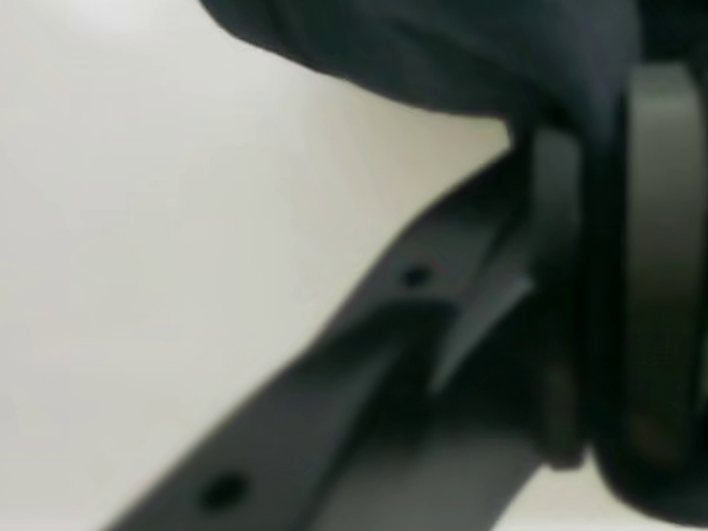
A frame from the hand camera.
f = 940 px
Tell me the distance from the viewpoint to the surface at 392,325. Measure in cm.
8.4 cm
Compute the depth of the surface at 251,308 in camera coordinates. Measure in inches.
7.7 in
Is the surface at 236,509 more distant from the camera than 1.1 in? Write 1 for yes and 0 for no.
1
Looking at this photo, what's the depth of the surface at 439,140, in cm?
18.3 cm
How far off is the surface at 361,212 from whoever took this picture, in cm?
18.9 cm
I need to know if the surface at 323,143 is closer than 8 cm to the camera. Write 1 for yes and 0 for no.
0
